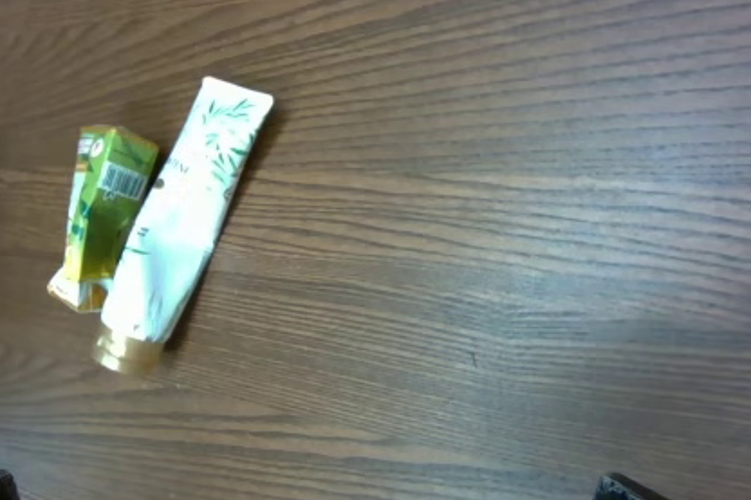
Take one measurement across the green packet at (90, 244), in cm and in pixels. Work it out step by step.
True size ~ 13.2 cm
Endpoints: (72, 308), (123, 129)
Size in pixels = sqrt((123 - 72)**2 + (308 - 129)**2) = 186 px
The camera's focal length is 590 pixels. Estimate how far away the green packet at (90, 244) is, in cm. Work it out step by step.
Depth = focal length * true size / size in pixels = 590 * 13.2 / 186 = 41.9 cm
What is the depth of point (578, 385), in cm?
31.6
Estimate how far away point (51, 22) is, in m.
0.512
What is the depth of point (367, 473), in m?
0.371
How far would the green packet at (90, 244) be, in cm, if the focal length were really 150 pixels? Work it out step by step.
Depth = focal length * true size / size in pixels = 150 * 13.2 / 186 = 10.6 cm
